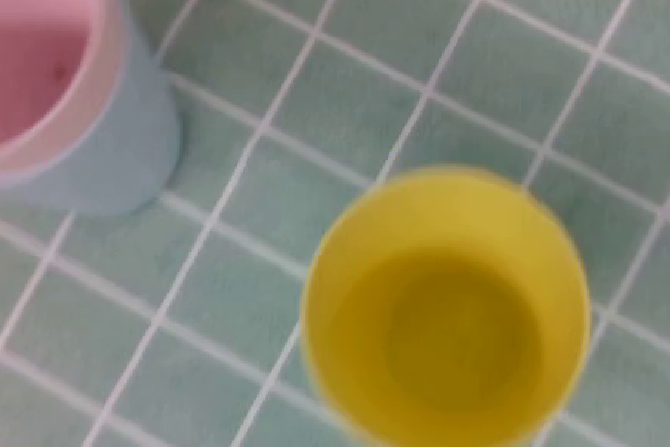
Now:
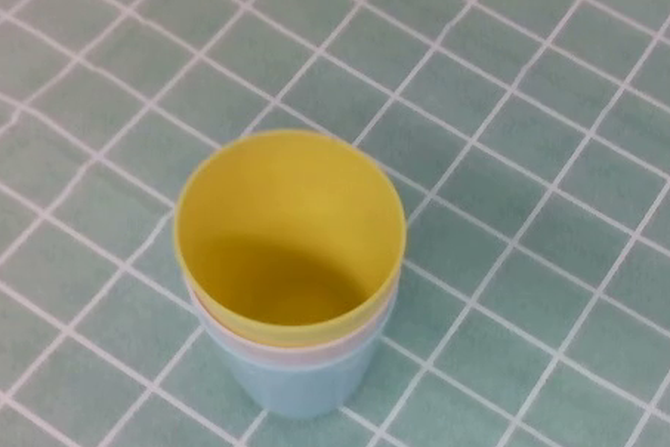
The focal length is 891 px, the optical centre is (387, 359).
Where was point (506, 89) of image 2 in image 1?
out of view
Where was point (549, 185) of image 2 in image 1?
out of view
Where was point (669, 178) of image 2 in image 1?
out of view
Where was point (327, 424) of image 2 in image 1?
[153, 240]
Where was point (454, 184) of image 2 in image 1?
out of view
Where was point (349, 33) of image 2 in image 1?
out of view
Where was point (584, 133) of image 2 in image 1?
out of view
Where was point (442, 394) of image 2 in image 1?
[285, 188]
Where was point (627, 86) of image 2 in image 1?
out of view
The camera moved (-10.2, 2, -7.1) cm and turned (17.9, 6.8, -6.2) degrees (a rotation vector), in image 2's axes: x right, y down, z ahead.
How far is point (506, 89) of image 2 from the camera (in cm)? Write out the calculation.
Same point in image 1: out of view, so can't triangulate
Estimated depth ≈ 47.0 cm
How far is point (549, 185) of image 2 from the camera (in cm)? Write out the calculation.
Same point in image 1: out of view, so can't triangulate
Estimated depth ≈ 45.1 cm
